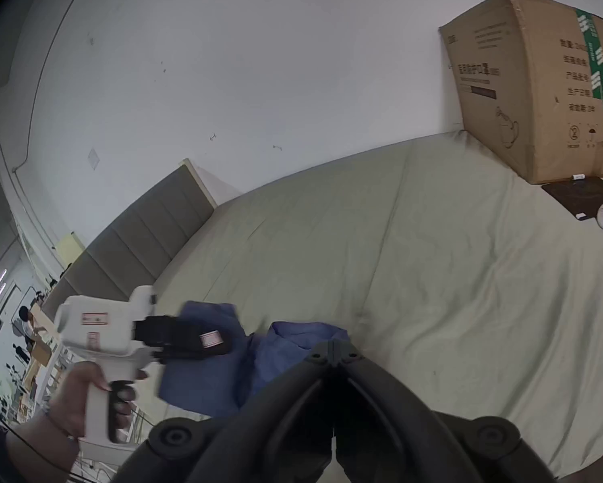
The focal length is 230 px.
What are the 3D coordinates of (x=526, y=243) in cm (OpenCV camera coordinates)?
(40.6, 0.0, 27.8)

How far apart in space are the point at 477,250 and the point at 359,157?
2.487 feet

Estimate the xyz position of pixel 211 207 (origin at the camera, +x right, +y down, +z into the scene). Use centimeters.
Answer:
(-58.9, -21.9, 142.3)

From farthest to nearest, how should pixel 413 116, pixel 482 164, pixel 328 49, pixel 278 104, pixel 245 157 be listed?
pixel 245 157 > pixel 278 104 > pixel 413 116 > pixel 328 49 > pixel 482 164

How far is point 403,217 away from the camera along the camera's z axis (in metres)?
0.50

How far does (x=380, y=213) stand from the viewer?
1.817ft

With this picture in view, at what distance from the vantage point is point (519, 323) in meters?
0.20

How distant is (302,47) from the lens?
0.79m

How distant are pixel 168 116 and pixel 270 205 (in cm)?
96.4

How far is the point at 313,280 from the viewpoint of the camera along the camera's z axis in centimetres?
47.6

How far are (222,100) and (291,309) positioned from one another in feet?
3.75

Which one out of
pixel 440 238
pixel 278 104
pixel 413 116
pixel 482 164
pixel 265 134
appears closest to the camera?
pixel 440 238

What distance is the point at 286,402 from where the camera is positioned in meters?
0.06

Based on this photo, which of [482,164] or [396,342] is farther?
[482,164]

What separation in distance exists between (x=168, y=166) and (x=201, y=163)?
307 mm

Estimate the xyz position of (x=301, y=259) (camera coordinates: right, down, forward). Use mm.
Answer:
(0, 42, 553)

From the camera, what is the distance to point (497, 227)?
1.112ft

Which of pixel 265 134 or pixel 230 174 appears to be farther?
pixel 230 174

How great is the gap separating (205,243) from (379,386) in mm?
1030

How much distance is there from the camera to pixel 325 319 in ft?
1.26

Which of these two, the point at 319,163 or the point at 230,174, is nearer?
the point at 319,163

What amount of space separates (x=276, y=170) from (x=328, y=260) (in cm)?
87.6

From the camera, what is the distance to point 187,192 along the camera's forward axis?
1.27 meters
